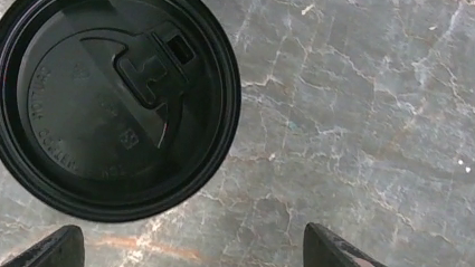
How far is the black lid from me, looking through this camera? [centimeters] Leave out the unit. 18.4
Exercise: find the lateral displacement from the fingertips to the black lid. [centimeters] Leave out the unit. Count right as positive. -3.1
